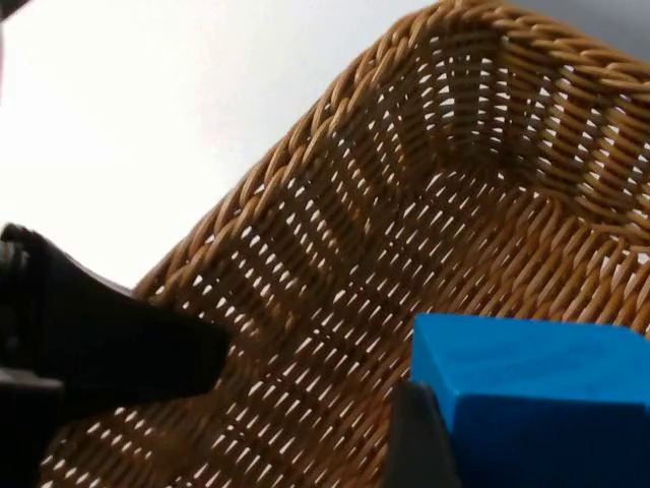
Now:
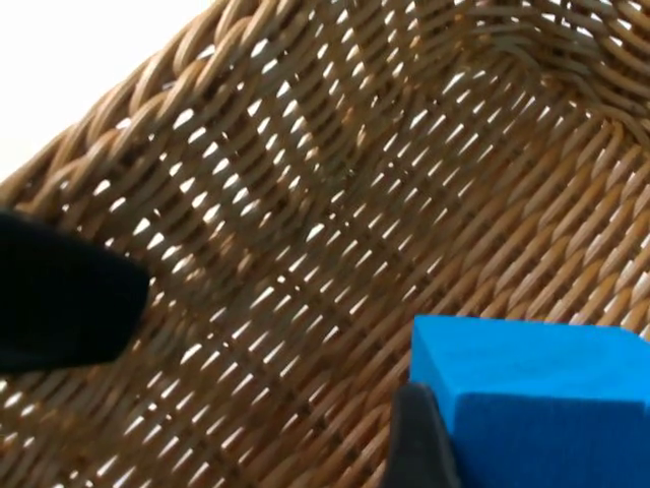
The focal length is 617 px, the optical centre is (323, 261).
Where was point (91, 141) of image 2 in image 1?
[192, 254]
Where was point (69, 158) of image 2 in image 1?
[179, 265]
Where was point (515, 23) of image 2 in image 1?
[476, 136]
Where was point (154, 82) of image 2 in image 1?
[229, 212]
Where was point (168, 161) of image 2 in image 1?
[237, 259]
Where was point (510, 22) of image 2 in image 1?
[471, 136]
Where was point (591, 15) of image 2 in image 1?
[530, 124]
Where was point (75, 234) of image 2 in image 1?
[182, 311]
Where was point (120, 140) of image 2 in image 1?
[210, 252]
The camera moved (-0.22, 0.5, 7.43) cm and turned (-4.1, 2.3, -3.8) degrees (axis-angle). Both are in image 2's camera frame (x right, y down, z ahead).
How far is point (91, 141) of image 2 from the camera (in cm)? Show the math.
Same point in image 1: (192, 254)
Lens distortion: small
Corrected for the turn = (192, 254) rotated by (4.1, -2.3, 3.8) degrees = (168, 200)
Shift in x = 168 - 91 = 77 px
Pixels from centre = 168 - 323 = -155 px
Depth = (focal length × move right - pixels from centre × move ahead) / shift = (617 × (-0.22) - (-155) × 7.43) / 77 = (-135.74 - (-1151.65)) / 77 = 1015.91 / 77 = 13.2 cm
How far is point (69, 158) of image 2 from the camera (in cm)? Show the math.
Same point in image 1: (179, 265)
Lens distortion: small
Corrected for the turn = (179, 265) rotated by (4.1, -2.3, 3.8) degrees = (154, 210)
Shift in x = 154 - 69 = 85 px
Pixels from centre = 154 - 323 = -169 px
Depth = (focal length × move right - pixels from centre × move ahead) / shift = (617 × (-0.22) - (-169) × 7.43) / 85 = (-135.74 - (-1255.67)) / 85 = 1119.93 / 85 = 13.2 cm
